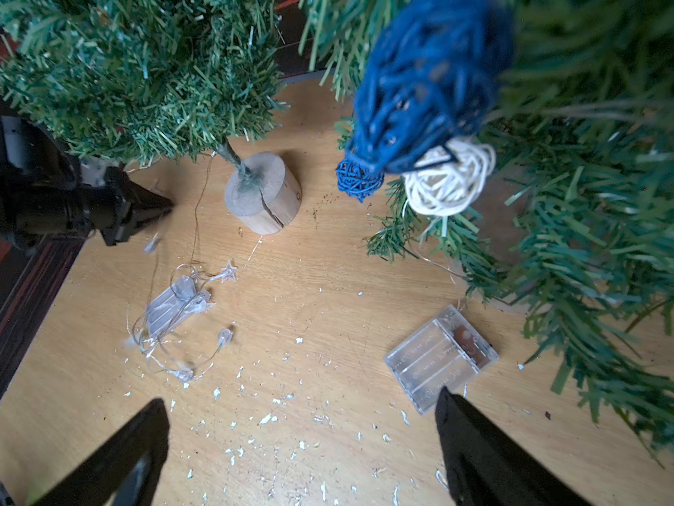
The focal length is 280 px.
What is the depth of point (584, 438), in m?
0.20
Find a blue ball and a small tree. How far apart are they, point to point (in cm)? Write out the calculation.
Blue ball: at (427, 90), depth ≈ 4.8 cm
Small tree: at (144, 79), depth ≈ 19.3 cm
Gap in the image plane ≈ 15.3 cm
Depth gap = 19.3 − 4.8 = 14.5 cm
Straight-line distance = √(gap in the image plane² + depth gap²) = √(15.3² + 14.5²) = 21.1 cm
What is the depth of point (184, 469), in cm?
31.6
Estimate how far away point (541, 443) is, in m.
0.21
